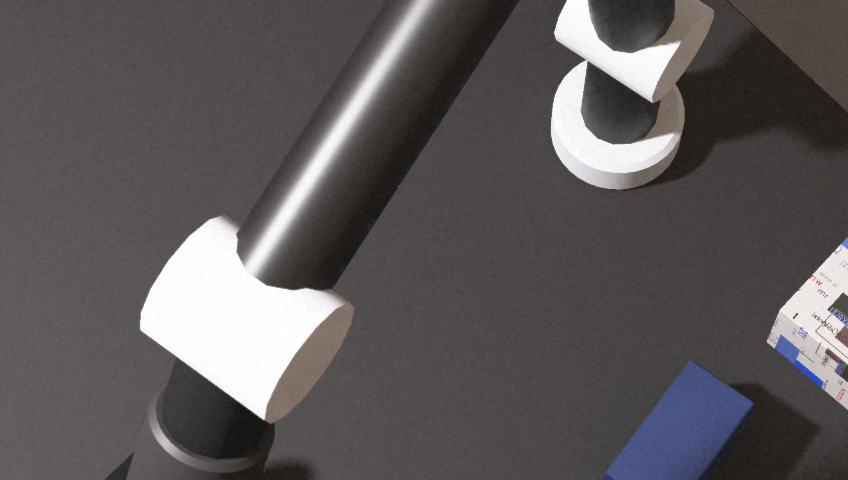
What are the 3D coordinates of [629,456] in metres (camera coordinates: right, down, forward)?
(0.122, 0.129, 1.314)

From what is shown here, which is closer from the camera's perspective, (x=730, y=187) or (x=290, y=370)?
(x=290, y=370)

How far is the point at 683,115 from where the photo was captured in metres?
1.425

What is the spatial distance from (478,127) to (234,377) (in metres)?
0.530

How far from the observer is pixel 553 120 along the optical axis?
1426 mm

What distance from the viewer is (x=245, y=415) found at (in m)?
0.998

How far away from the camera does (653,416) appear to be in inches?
52.10

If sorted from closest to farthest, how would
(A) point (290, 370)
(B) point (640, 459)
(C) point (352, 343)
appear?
(A) point (290, 370) < (B) point (640, 459) < (C) point (352, 343)

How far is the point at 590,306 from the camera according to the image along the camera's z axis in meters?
1.410

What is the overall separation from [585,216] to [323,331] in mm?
494

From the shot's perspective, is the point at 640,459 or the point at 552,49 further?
the point at 552,49

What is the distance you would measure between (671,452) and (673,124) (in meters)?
0.226

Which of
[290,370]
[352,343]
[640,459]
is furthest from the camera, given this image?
[352,343]

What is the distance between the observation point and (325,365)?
3.295ft

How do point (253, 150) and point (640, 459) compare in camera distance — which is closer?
point (640, 459)

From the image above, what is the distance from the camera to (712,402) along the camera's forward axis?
1.326 metres

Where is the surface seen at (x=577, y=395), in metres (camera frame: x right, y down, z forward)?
(0.097, 0.098, 1.389)

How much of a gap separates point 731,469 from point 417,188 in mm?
272

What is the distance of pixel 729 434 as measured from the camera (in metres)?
1.319

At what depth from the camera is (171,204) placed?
143.9 cm

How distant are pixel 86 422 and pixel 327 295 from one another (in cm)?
45.8

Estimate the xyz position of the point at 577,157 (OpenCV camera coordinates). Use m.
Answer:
(0.098, -0.053, 1.415)

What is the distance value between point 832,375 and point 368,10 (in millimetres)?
397
